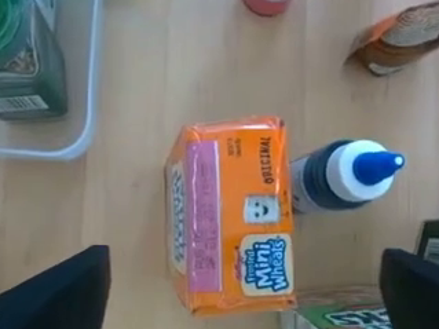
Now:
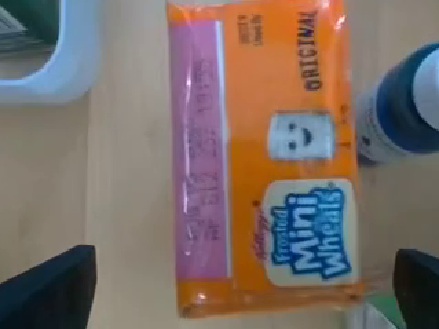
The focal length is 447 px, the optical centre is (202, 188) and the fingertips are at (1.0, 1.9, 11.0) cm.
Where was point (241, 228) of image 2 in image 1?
[228, 261]
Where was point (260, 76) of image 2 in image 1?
[239, 174]
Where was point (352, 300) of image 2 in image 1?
[289, 304]
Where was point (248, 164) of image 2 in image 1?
[232, 225]
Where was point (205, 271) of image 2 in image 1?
[207, 287]
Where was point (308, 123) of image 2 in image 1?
[266, 202]
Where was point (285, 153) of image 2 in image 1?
[253, 219]
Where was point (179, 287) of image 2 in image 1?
[190, 295]
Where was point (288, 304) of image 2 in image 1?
[252, 307]
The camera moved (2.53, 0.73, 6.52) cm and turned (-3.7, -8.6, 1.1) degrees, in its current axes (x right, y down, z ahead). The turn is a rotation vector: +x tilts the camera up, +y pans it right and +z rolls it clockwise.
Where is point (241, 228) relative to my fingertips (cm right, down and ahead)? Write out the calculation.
Same point in image 1: (228, 261)
Lens distortion: small
With the camera's turn undone = (228, 261) rotated by (3.7, 8.6, -1.1) degrees = (297, 232)
Shift in x = 297 − 241 = 56 px
Pixels from centre = 297 − 202 = 95 px
Depth = (focal length × move right − pixels from centre × move ahead) / shift = (447 × 2.53 − 95 × 6.52) / 56 = (1130.91 − 619.4) / 56 = 511.51 / 56 = 9.1 cm
Right of the camera = (x − centre x) × depth / focal length = (241 − 202) × 9.1 / 447 = 0.8 cm
Down from the camera = (y − centre y) × depth / focal length = (228 − 188) × 9.1 / 447 = 0.8 cm
From the fingertips = (right, down, depth) − fingertips = (0.8, 0.8, 9.1) − (1.0, 1.9, 11.0) = (-0.2, -1.1, -1.9) cm
Would the fingertips close on that exact spot? maybe
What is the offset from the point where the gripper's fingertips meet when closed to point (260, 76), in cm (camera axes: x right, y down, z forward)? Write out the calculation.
Same point in image 1: (239, 174)
Lens distortion: small
With the camera's turn undone = (239, 174) rotated by (3.7, 8.6, -1.1) degrees = (308, 143)
Shift in y = 143 − 76 = 67 px
Pixels from centre = 143 − 188 = -45 px
Depth = (focal length × move down − pixels from centre × move ahead) / shift = (447 × 0.73 − (-45) × 6.52) / 67 = (326.31 − (-293.4)) / 67 = 619.71 / 67 = 9.2 cm
Right of the camera = (x − centre x) × depth / focal length = (260 − 202) × 9.2 / 447 = 1.2 cm
Down from the camera = (y − centre y) × depth / focal length = (76 − 188) × 9.2 / 447 = -2.3 cm
From the fingertips = (right, down, depth) − fingertips = (1.2, -2.3, 9.2) − (1.0, 1.9, 11.0) = (0.2, -4.2, -1.8) cm
Would the fingertips close on that exact spot? no
